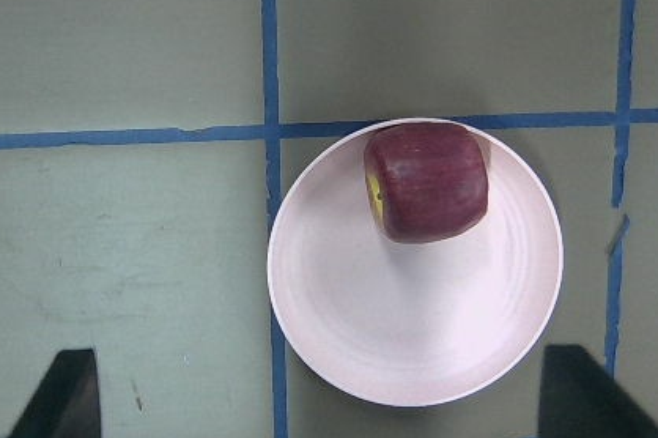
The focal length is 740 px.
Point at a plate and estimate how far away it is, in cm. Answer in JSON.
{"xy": [397, 323], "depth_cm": 52.4}
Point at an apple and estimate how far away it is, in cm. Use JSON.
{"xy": [425, 167], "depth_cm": 43.1}
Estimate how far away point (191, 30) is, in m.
0.493
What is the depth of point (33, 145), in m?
0.504
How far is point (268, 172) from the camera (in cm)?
50.9
